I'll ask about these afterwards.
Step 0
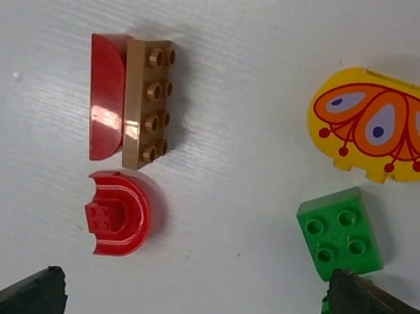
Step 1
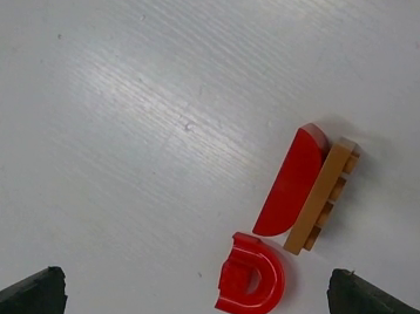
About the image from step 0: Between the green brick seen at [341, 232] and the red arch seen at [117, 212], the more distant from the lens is the red arch.
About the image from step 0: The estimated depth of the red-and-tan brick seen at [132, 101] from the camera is 22.5 cm.
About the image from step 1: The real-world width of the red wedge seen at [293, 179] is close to 1.9 cm.
